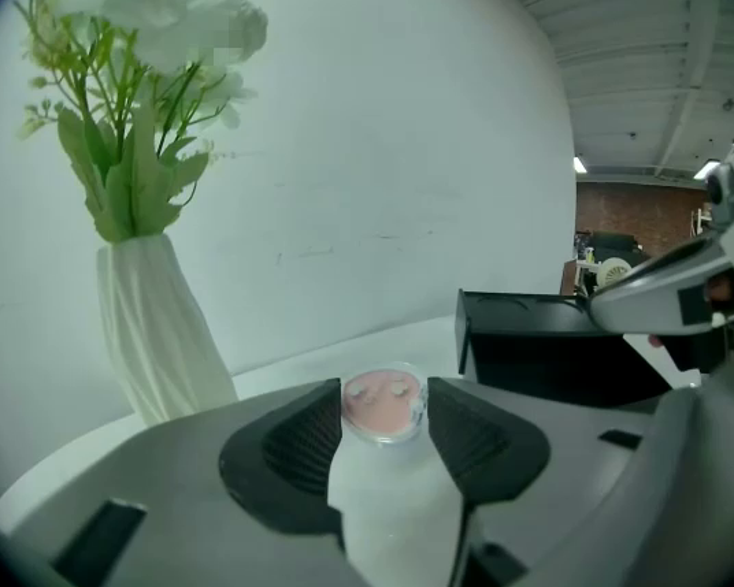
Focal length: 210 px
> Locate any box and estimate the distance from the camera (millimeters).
<563, 342>, 211 mm
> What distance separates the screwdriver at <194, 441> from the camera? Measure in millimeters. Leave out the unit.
Can't see any screwdriver.
